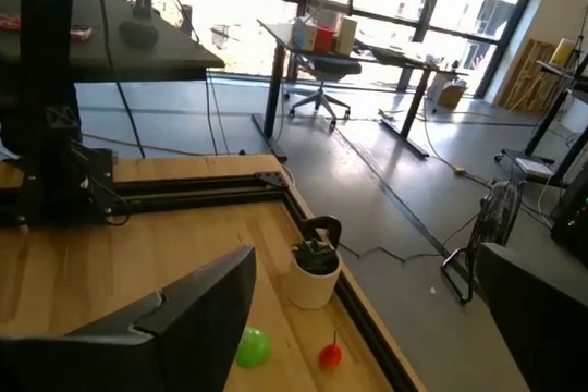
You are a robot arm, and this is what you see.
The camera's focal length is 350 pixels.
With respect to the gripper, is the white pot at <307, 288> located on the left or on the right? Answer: left
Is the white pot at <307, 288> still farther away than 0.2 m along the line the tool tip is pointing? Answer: yes
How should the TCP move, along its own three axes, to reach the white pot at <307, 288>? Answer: 0.058 m to the left, 0.248 m down and 0.336 m forward
